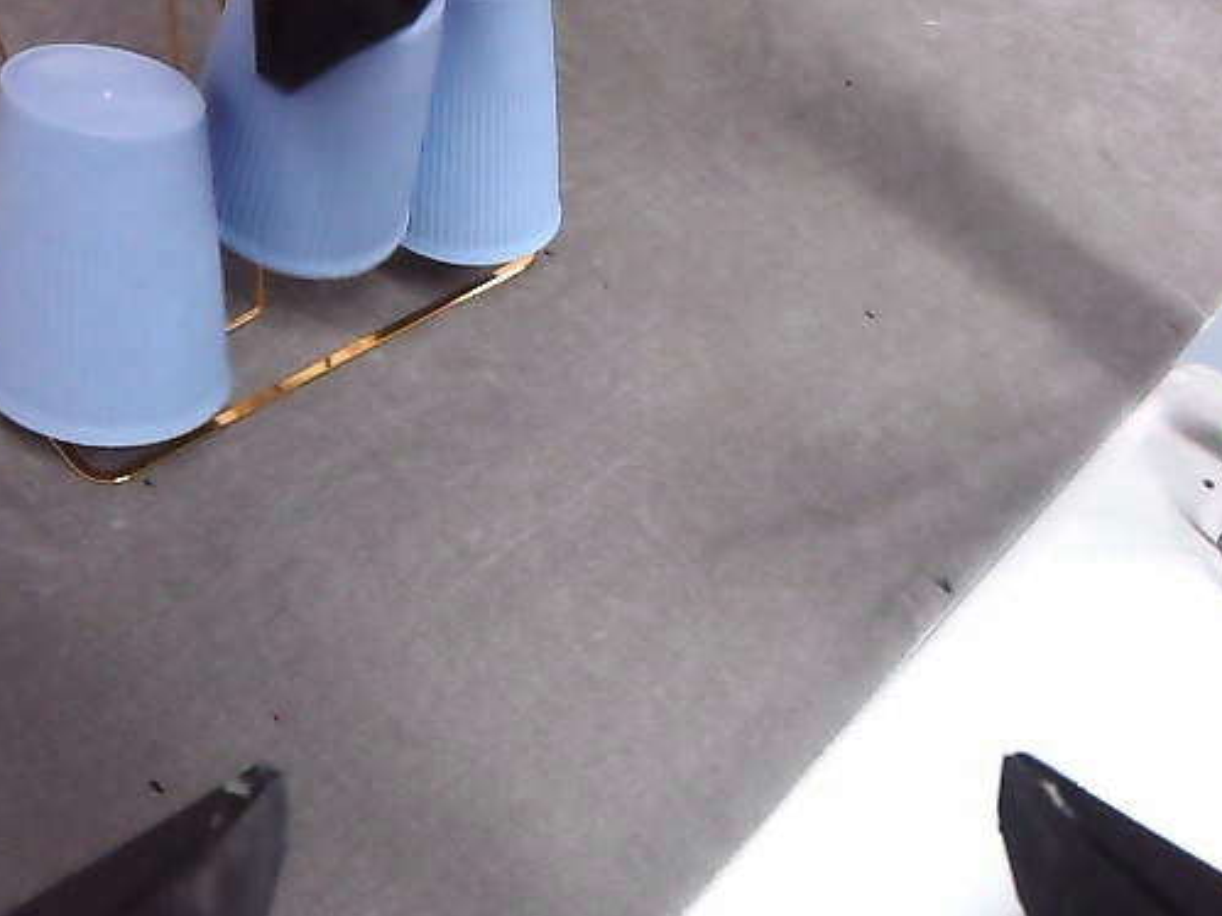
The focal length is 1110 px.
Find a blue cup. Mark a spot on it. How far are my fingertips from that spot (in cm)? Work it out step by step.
Where the fingertips would meet: pixel (654, 792), depth ≈ 12.3 cm
Blue cup: pixel (101, 280), depth ≈ 34.0 cm
Ahead = object depth - fingertip depth = 34.0 - 12.3 = 21.7 cm
Right of the fingertips ≈ -16.6 cm
Down from the fingertips ≈ -10.4 cm
Straight-line distance = sqrt(ahead^2 + right^2 + down^2) = sqrt(21.7^2 + (-16.6)^2 + (-10.4)^2) = 29.2 cm
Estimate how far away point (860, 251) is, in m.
0.601
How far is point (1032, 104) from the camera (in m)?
0.713
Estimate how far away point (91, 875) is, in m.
0.096
